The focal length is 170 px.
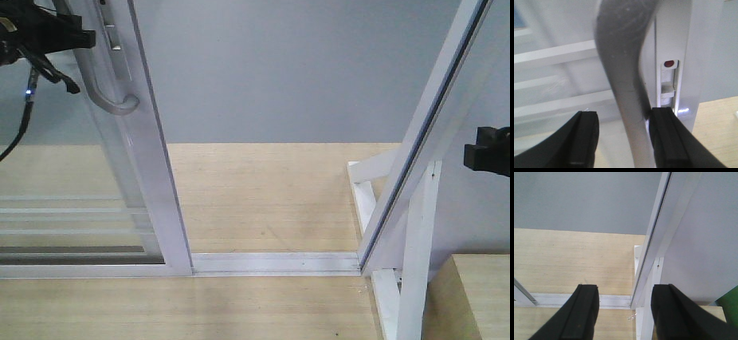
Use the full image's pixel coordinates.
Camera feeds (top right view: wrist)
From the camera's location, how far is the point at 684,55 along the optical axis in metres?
0.180

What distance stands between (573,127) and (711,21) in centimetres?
16.5

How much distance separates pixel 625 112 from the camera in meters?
0.110

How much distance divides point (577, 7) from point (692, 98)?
182 millimetres

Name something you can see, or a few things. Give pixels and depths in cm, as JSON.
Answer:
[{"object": "handle", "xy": [622, 52], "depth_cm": 7.8}]

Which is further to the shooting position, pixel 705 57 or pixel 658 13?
pixel 705 57

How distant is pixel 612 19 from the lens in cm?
6.8

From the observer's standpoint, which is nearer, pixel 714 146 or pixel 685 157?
pixel 685 157

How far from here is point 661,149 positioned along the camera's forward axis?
7.9cm

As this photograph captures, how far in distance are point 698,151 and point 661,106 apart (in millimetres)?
170

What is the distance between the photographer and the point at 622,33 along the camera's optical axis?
71 mm

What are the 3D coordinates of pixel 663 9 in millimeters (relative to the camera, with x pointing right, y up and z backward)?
(33, 56, -145)

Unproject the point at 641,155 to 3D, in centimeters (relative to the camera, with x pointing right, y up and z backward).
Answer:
(1.7, -7.0, -15.6)

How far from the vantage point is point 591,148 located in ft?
0.275

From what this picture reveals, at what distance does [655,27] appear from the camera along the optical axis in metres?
0.161

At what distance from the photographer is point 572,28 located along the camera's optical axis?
0.191 m

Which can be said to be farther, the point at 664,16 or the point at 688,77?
the point at 688,77
